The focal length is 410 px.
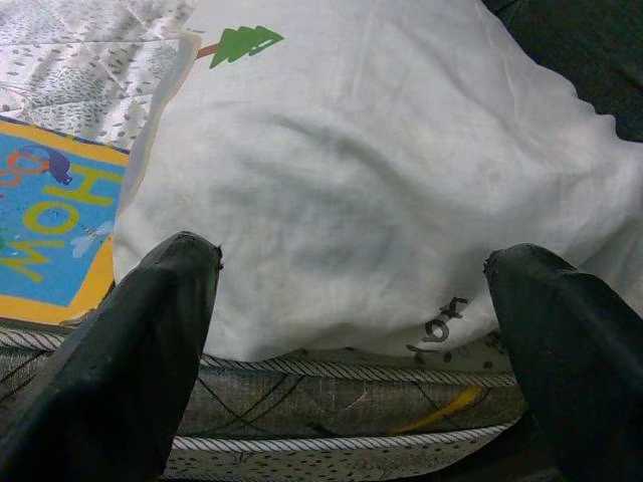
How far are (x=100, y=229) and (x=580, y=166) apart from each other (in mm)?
306

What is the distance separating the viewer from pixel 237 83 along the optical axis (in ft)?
0.787

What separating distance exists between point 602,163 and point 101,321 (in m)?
0.234

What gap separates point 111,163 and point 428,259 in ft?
0.891

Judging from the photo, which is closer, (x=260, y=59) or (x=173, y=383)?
(x=173, y=383)

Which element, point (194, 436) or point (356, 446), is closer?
point (194, 436)

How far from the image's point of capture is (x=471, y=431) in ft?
1.083

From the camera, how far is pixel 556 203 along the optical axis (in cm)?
19.9

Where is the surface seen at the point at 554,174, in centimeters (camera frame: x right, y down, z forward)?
(11.3, -3.1, 20.3)

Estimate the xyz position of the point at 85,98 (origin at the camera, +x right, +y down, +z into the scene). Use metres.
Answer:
(-0.230, -0.132, 0.391)

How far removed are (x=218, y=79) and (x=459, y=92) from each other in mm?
143

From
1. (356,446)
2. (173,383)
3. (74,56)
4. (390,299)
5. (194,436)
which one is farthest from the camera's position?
(74,56)

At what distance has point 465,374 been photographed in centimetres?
29.4

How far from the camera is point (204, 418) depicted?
26.3cm

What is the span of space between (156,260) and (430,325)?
7.85 inches

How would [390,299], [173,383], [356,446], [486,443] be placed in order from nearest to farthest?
[173,383], [390,299], [356,446], [486,443]

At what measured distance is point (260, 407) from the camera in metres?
0.268

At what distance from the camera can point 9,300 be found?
245 mm

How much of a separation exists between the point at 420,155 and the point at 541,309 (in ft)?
0.474

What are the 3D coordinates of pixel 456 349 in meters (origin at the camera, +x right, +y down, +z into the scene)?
(0.093, 0.080, 0.289)

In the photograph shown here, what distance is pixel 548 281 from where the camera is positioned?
3.07 inches

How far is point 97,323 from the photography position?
63 mm
